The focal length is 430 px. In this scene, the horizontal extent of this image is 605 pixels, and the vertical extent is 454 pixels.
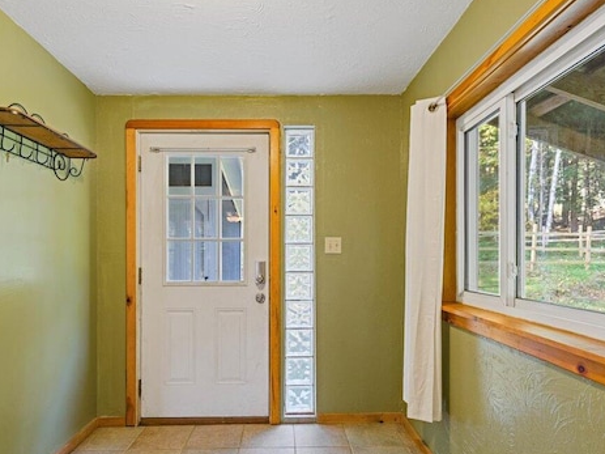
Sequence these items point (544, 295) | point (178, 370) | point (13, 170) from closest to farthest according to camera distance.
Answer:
1. point (544, 295)
2. point (13, 170)
3. point (178, 370)

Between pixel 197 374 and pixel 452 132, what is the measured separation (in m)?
2.16

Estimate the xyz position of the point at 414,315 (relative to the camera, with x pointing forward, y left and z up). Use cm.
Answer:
(217, -56, -44)

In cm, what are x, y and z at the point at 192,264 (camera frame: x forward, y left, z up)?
(289, 74, -26)

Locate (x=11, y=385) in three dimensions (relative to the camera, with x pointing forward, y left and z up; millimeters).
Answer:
(1889, 1317, -714)

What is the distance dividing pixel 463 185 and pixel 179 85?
1.79 metres

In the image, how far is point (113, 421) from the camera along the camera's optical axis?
279 cm

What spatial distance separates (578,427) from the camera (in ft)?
3.98

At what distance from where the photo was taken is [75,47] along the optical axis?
2221 millimetres

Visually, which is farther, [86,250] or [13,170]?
[86,250]

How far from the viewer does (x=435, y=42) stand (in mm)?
2235

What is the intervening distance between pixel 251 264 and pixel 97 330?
1107 mm

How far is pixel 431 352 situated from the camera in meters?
2.10

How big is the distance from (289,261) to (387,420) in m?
1.25

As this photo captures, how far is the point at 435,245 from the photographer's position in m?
2.14

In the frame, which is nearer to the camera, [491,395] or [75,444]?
[491,395]

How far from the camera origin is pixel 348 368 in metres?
2.88

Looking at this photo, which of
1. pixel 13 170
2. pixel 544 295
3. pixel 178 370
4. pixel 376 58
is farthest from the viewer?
pixel 178 370

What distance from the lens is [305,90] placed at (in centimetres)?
286

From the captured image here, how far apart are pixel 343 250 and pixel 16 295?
187cm

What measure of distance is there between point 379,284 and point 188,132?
64.3 inches

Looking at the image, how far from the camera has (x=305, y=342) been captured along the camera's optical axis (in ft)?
9.69

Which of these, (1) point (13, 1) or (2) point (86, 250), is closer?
(1) point (13, 1)
